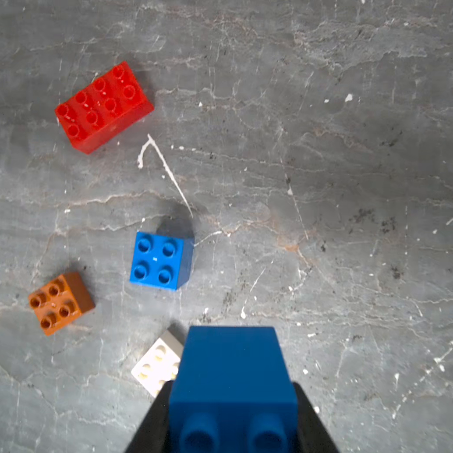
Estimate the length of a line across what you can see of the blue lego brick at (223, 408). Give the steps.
Real size: about 3.1 cm
Endpoints: (169, 408), (297, 408)
Size in the image = 297 - 169 = 128 px
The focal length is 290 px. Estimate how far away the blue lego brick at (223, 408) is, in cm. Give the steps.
Depth = focal length * real size / size in the image = 290 * 3.1 / 128 = 7.0 cm
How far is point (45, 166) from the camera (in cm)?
23.1
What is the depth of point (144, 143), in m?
0.228
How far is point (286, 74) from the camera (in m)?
0.222
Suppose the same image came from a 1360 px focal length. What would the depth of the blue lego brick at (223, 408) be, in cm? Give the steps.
Depth = focal length * real size / size in the image = 1360 * 3.1 / 128 = 32.9 cm
